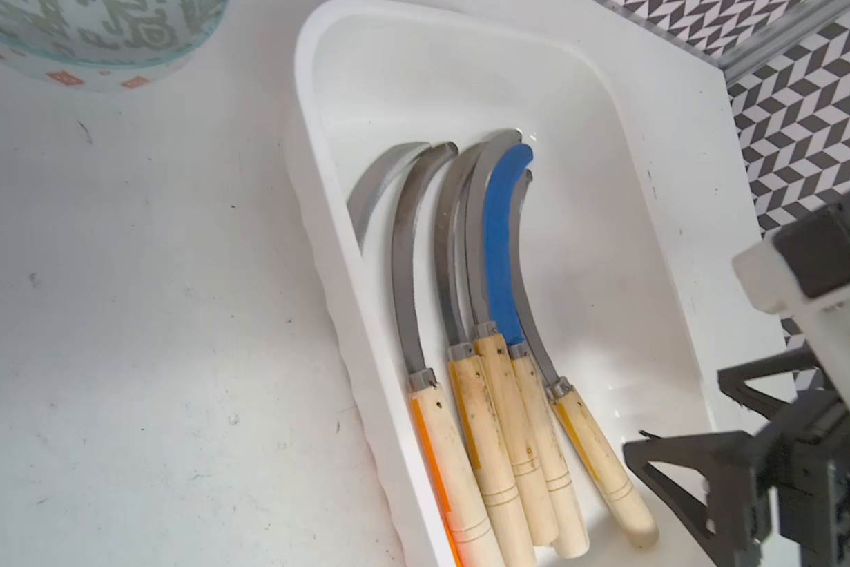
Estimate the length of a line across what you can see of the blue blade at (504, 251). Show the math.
Real size ≈ 13.6 cm
Edge pixels: (501, 333), (509, 150)
Apparent size = √((509 - 501)² + (333 - 150)²) = 183 px
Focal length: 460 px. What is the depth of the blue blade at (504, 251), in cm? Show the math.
Distance from the camera = focal length · real size / apparent size = 460 · 13.6 / 183 = 34.2 cm
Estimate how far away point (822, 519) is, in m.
0.19
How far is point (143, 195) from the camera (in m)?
0.22
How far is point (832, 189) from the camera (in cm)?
63.1
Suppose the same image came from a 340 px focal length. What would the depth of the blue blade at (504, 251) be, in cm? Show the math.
Distance from the camera = focal length · real size / apparent size = 340 · 13.6 / 183 = 25.3 cm
